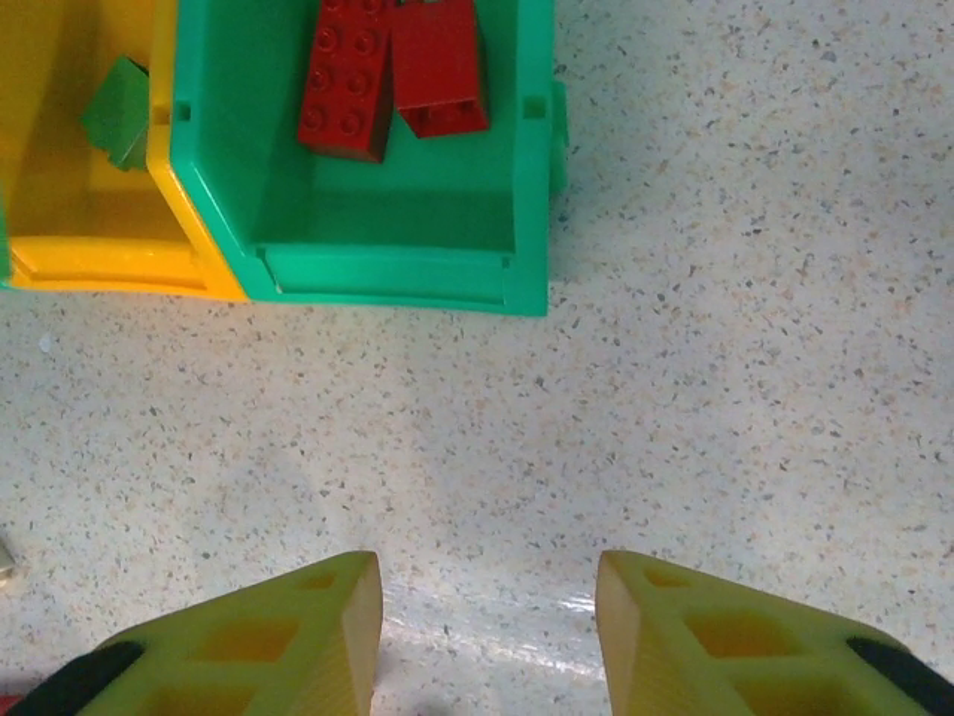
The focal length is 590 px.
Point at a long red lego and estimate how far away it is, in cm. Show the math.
Position in the image: (436, 33)
Opposite edges: (394, 70), (484, 62)
Apparent span = √((484 − 394)² + (70 − 62)²) = 90 px
True span ≈ 3.3 cm
Depth = focal length × true span ÷ apparent span = 590 × 3.3 ÷ 90 = 21.6 cm
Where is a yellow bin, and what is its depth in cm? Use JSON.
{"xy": [91, 224], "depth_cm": 28.2}
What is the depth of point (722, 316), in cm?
22.7
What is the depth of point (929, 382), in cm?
21.2
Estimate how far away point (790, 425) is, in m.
0.223
